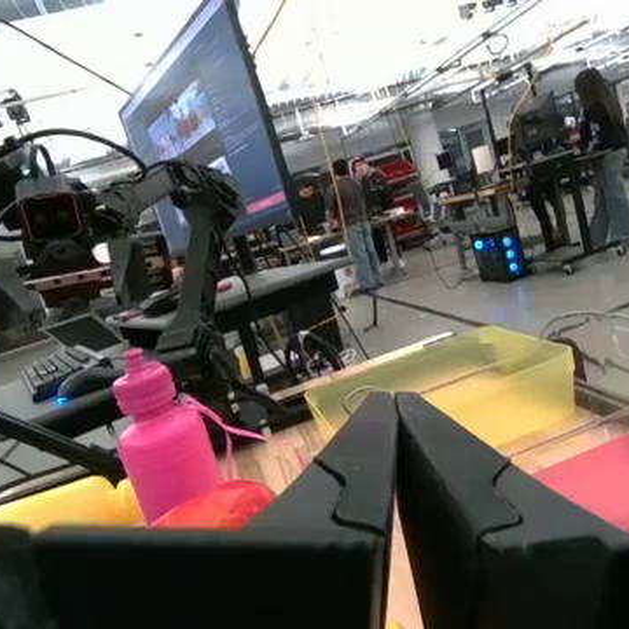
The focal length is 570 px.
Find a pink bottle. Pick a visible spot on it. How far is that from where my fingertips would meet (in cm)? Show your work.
Where the fingertips would meet: pixel (394, 413), depth ~ 10.9 cm
Pink bottle: pixel (166, 451), depth ~ 42.8 cm
Forward = object depth - fingertip depth = 42.8 - 10.9 = 31.9 cm
Right of the fingertips ~ -14.1 cm
Down from the fingertips ~ 8.4 cm
Total distance = sqrt(forward**2 + right**2 + down**2) = sqrt(31.9**2 + (-14.1)**2 + 8.4**2) = 35.9 cm
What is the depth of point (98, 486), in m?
0.587
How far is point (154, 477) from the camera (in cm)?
42.8
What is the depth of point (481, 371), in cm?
65.4
